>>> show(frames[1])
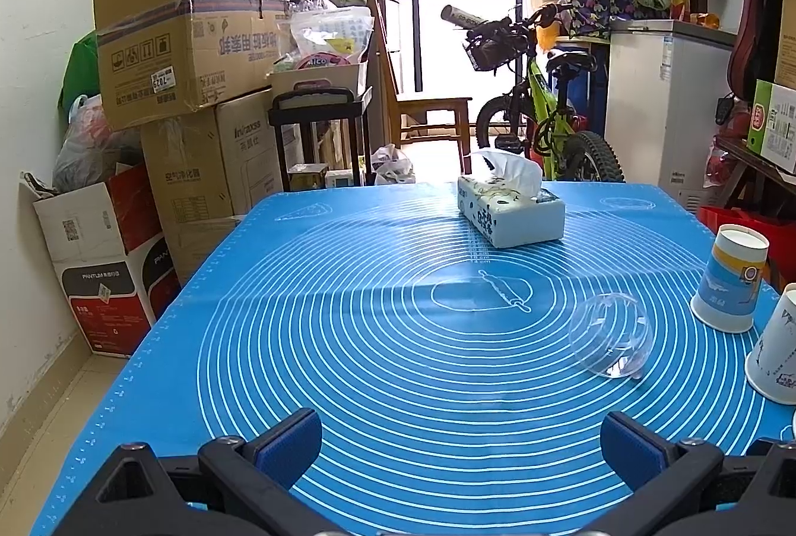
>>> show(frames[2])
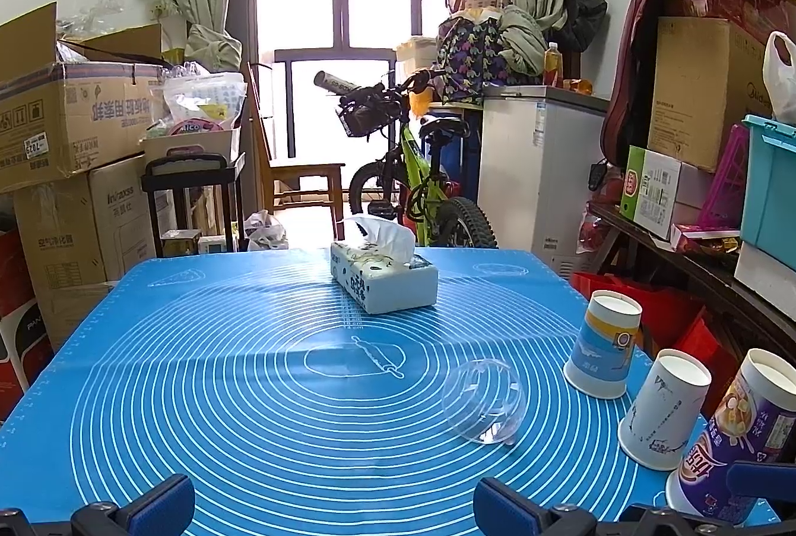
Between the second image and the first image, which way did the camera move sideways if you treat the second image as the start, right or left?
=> left
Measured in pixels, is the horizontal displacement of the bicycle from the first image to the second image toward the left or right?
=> left
